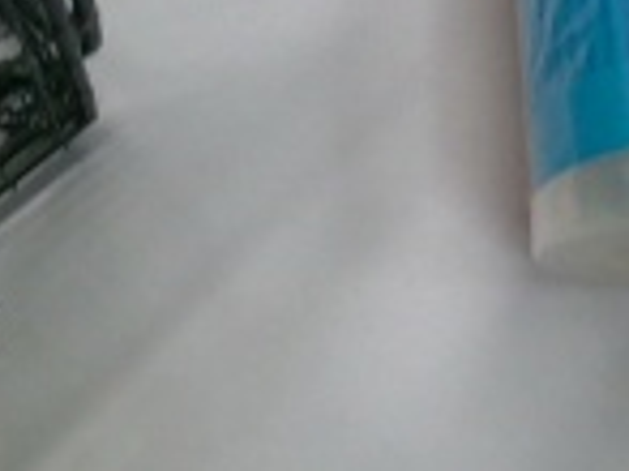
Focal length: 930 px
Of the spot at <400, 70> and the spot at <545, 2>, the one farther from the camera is the spot at <400, 70>.
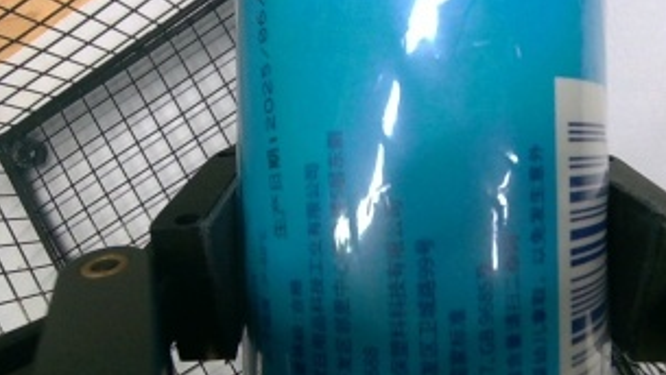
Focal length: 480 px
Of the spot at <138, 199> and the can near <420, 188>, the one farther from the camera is the spot at <138, 199>.
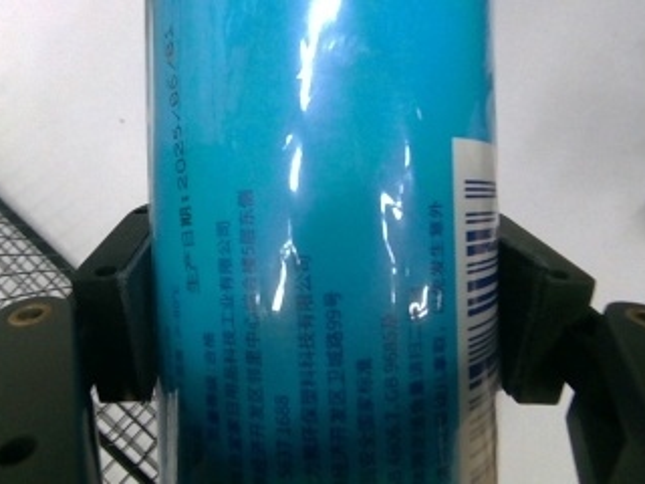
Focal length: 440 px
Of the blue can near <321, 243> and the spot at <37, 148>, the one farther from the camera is the spot at <37, 148>.
